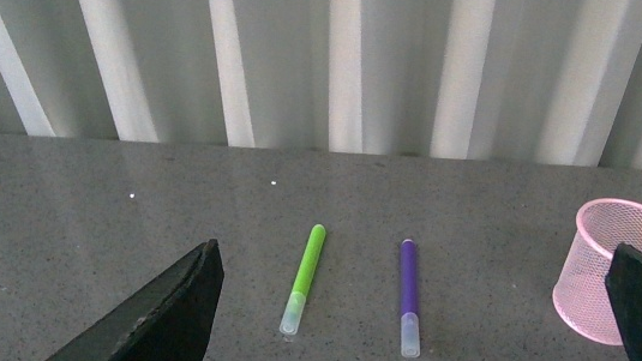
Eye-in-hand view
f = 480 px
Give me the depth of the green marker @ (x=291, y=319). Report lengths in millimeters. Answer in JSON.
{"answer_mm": 422}
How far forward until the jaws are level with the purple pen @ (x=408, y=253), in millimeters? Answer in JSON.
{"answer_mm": 302}
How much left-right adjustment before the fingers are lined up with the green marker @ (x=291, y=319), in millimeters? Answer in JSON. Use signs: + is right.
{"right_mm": -76}
